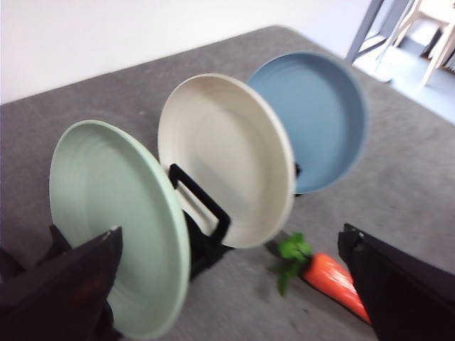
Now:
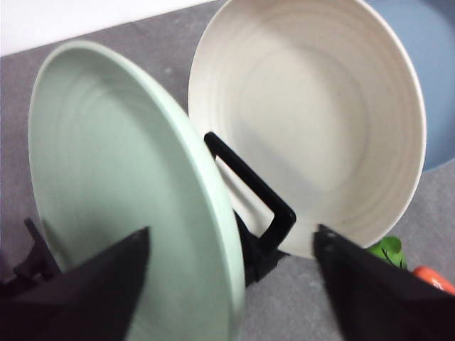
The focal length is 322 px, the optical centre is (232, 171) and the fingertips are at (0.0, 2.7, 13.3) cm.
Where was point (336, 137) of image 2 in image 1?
[253, 167]
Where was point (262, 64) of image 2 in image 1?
[207, 119]
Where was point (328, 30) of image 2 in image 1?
[241, 103]
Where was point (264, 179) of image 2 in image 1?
[210, 196]
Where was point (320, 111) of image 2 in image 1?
[243, 151]
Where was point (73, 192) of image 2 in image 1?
[81, 208]
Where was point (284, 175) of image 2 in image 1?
[225, 192]
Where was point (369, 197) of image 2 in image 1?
[273, 205]
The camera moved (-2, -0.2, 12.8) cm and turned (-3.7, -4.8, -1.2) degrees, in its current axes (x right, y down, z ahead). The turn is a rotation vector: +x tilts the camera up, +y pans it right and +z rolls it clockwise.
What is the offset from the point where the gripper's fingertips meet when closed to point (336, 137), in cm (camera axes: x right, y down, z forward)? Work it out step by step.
In image 1: (253, 167)
Lens distortion: small
Corrected for the turn = (253, 167) rotated by (3.7, 4.8, 1.2) degrees = (281, 147)
Parallax in x = 281 - 336 = -55 px
Pixels from centre = 281 - 232 = 49 px
Depth = (focal length * move right - pixels from centre * move ahead) / parallax = (322 * (-2) - 49 * 12.8) / (-55) = (-644 - 627.2) / (-55) = -1271.2 / (-55) = 23.1 cm
Right of the camera = (x - centre x) * depth / focal length = (336 - 232) * 23.1 / 322 = 7.5 cm
Down from the camera = (y - centre y) * depth / focal length = (137 - 171) * 23.1 / 322 = -2.4 cm
From the fingertips = (right, down, depth) - fingertips = (7.5, -2.4, 23.1) - (0.0, 2.7, 13.3) = (7.5, -5.1, 9.8) cm
Between the fingers? no
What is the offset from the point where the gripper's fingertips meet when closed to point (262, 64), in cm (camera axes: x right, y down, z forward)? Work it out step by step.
In image 1: (207, 119)
Lens distortion: small
Corrected for the turn = (207, 119) rotated by (3.7, 4.8, 1.2) degrees = (235, 97)
Parallax in y = 97 - 64 = 33 px
Pixels from centre = 97 - 171 = -74 px
Depth = (focal length * move down - pixels from centre * move ahead) / parallax = (322 * (-0.2) - (-74) * 12.8) / 33 = (-64.4 - (-947.2)) / 33 = 882.8 / 33 = 26.8 cm
Right of the camera = (x - centre x) * depth / focal length = (262 - 232) * 26.8 / 322 = 2.5 cm
Down from the camera = (y - centre y) * depth / focal length = (64 - 171) * 26.8 / 322 = -8.9 cm
From the fingertips = (right, down, depth) - fingertips = (2.5, -8.9, 26.8) - (0.0, 2.7, 13.3) = (2.5, -11.6, 13.5) cm
Between the fingers? no
